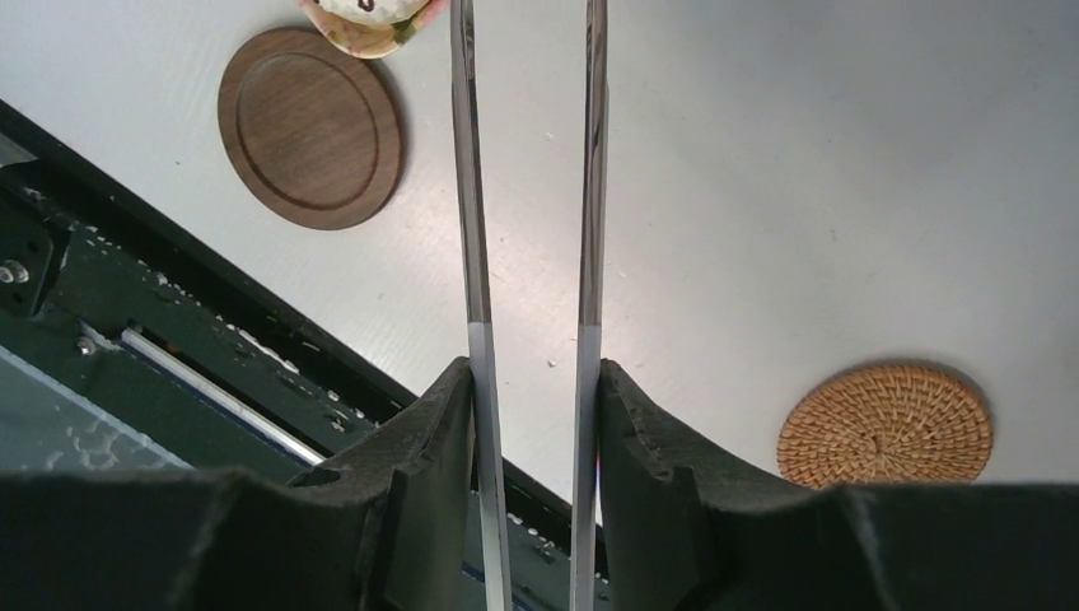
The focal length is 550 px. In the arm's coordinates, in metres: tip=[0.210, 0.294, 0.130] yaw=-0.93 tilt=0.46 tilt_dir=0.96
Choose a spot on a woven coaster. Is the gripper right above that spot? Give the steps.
Woven coaster: at (893, 425)
Where the gripper would land: (578, 229)
Error right in the picture ≈ 0.162 m
Error up in the picture ≈ -0.091 m
Picture right, in the arm's axes = (cos(yaw), sin(yaw)) = (cos(-0.93), sin(-0.93)) = (0.598, -0.802)
Picture up, in the arm's axes = (-sin(yaw), cos(yaw)) = (0.802, 0.598)
Move = error right · picture right + error up · picture up = 0.162 · (0.598, -0.802) + (-0.091) · (0.802, 0.598) = (0.024, -0.184) m
Goal = tip + move = (0.210, 0.294) + (0.024, -0.184) = (0.234, 0.110) m
Distance to move = √(0.024² + (-0.184)²) = 0.186 m
Lined up (within 0.02 m)? 0.186 ≥ 0.02, so no
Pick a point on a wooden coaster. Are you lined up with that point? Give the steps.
Wooden coaster: at (304, 107)
Where the gripper would land: (578, 229)
Error right in the picture ≈ -0.124 m
Error up in the picture ≈ 0.053 m
Picture right, in the arm's axes = (cos(yaw), sin(yaw)) = (cos(-0.93), sin(-0.93)) = (0.598, -0.802)
Picture up, in the arm's axes = (-sin(yaw), cos(yaw)) = (0.802, 0.598)
Move = error right · picture right + error up · picture up = -0.124 · (0.598, -0.802) + 0.053 · (0.802, 0.598) = (-0.032, 0.131) m
Goal = tip + move = (0.210, 0.294) + (-0.032, 0.131) = (0.178, 0.425) m
Distance to move = √((-0.032)² + 0.131²) = 0.135 m
Lined up (within 0.02 m)? 0.135 ≥ 0.02, so no
